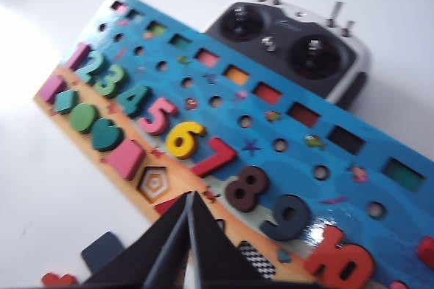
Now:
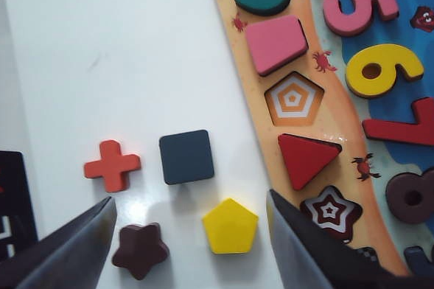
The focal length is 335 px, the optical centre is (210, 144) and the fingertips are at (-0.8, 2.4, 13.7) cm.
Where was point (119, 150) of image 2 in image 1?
[56, 276]
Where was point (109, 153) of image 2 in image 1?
[49, 281]
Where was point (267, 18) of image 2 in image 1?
[116, 148]
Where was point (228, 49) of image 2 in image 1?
[105, 176]
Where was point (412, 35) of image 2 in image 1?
[190, 114]
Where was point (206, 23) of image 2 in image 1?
[86, 169]
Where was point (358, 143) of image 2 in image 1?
[199, 184]
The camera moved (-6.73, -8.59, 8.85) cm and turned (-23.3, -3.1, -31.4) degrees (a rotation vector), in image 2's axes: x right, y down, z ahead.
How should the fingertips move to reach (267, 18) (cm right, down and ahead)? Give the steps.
Same point in image 1: (116, 148)
Lens distortion: small
Corrected for the turn = (116, 148) rotated by (23.3, 3.1, 31.4) degrees = (177, -39)
Disparity in x = 177 − 267 = -90 px
Pixels from centre = 177 − 210 = -33 px
Depth = (focal length × move right − pixels from centre × move ahead) / disparity = (335 × (-6.73) − (-33) × 8.85) / (-90) = (-2254.55 − (-292.05)) / (-90) = -1962.5 / (-90) = 21.8 cm
Right of the camera = (x − centre x) × depth / focal length = (267 − 210) × 21.8 / 335 = 3.7 cm
Down from the camera = (y − centre y) × depth / focal length = (18 − 144) × 21.8 / 335 = -8.2 cm
Offset = (right, down, depth) − fingertips = (3.7, -8.2, 21.8) − (-0.8, 2.4, 13.7) = (4.5, -10.6, 8.1) cm
Between the fingers? no
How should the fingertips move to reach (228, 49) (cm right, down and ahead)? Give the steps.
Same point in image 1: (105, 176)
Lens distortion: small
Corrected for the turn = (105, 176) rotated by (23.3, 3.1, 31.4) degrees = (154, -16)
Disparity in x = 154 − 228 = -74 px
Pixels from centre = 154 − 210 = -56 px
Depth = (focal length × move right − pixels from centre × move ahead) / disparity = (335 × (-6.73) − (-56) × 8.85) / (-74) = (-2254.55 − (-495.6)) / (-74) = -1758.95 / (-74) = 23.8 cm
Right of the camera = (x − centre x) × depth / focal length = (228 − 210) × 23.8 / 335 = 1.3 cm
Down from the camera = (y − centre y) × depth / focal length = (49 − 144) × 23.8 / 335 = -6.7 cm
Offset = (right, down, depth) − fingertips = (1.3, -6.7, 23.8) − (-0.8, 2.4, 13.7) = (2.1, -9.1, 10.1) cm
Between the fingers? no
